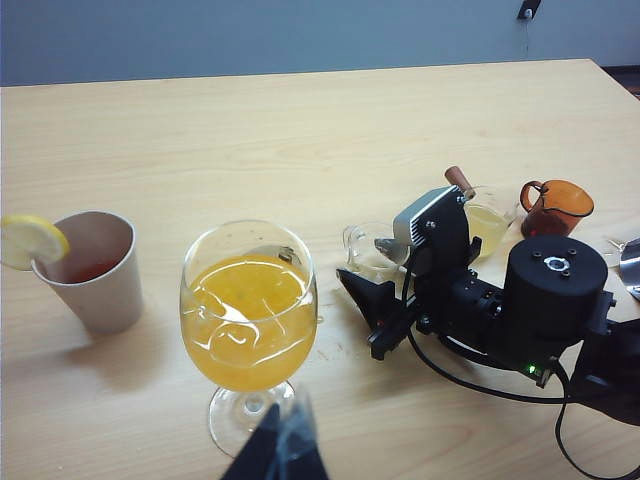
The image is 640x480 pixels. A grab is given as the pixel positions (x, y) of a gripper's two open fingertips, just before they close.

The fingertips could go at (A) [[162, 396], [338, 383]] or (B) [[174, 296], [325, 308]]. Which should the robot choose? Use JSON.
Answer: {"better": "B", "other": "slips"}

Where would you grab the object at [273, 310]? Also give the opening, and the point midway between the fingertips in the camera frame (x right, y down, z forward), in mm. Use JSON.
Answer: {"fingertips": [[168, 324], [328, 314]], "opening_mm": 90, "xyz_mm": [-44, 45, 259]}

